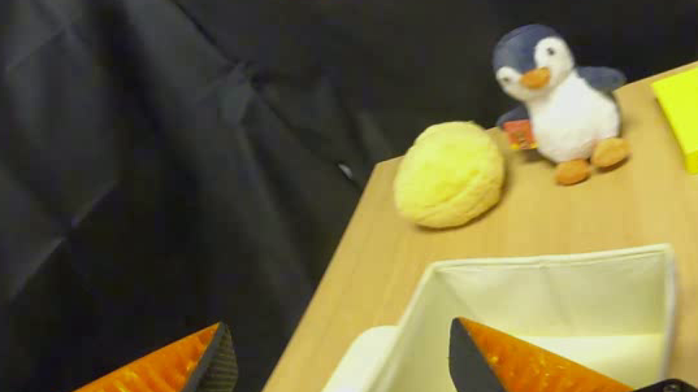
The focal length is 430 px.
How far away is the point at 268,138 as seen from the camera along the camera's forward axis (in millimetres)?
1038

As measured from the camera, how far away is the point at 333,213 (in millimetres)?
1143

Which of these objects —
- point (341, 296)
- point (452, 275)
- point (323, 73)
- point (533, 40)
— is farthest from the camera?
point (323, 73)

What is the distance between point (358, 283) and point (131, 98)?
0.722m

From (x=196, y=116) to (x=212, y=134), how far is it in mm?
64

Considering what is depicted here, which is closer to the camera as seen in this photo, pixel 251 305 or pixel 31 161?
pixel 31 161

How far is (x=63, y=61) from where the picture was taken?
2.468ft

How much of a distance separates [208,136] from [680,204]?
0.959 m

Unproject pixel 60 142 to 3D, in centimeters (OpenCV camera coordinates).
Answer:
(-61.0, -11.6, 74.8)

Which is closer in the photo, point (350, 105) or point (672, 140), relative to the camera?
point (672, 140)

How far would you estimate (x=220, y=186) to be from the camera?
104.6cm

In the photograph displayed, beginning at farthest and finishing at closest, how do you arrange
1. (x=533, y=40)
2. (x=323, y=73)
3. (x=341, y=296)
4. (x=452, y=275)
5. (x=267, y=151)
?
1. (x=267, y=151)
2. (x=323, y=73)
3. (x=341, y=296)
4. (x=533, y=40)
5. (x=452, y=275)

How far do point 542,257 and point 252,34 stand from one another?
87.1 centimetres

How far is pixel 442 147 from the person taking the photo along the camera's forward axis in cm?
56.0

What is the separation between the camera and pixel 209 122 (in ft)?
3.214

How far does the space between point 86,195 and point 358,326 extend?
2.104ft

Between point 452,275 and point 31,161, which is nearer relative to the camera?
point 452,275

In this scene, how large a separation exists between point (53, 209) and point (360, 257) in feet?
2.054

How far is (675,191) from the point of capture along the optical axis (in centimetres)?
39.9

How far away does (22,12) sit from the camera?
670 millimetres

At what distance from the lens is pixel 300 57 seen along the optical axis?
91.5 cm

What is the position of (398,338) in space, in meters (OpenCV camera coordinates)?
(0.038, 0.125, 0.308)

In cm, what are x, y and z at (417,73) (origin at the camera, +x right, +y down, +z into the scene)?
(14.2, -28.5, 82.8)
